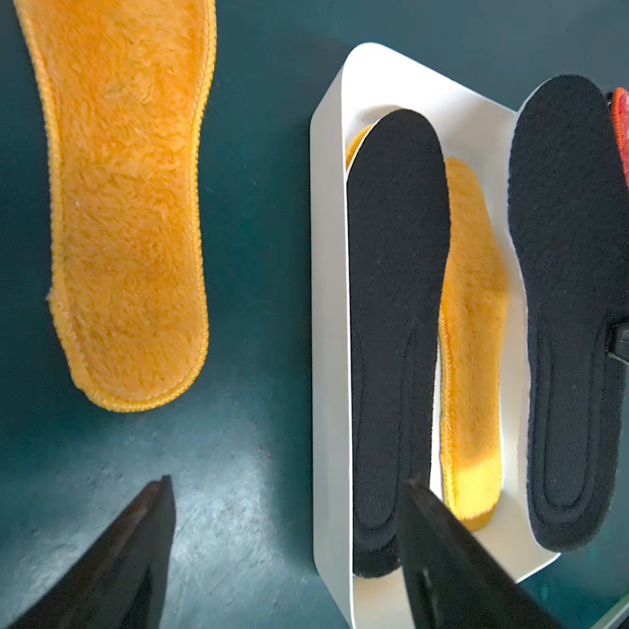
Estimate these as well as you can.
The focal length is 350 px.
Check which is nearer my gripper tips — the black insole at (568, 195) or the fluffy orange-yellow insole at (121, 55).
The fluffy orange-yellow insole.
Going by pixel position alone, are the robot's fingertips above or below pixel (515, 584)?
Above.
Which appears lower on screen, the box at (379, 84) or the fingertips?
The fingertips.
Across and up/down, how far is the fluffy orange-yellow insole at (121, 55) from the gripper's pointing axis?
Left by 69mm / up by 109mm.
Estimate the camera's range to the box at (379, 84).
190mm.
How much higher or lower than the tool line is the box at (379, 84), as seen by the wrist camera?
Up by 102mm.
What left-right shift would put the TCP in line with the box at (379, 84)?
Right by 48mm.
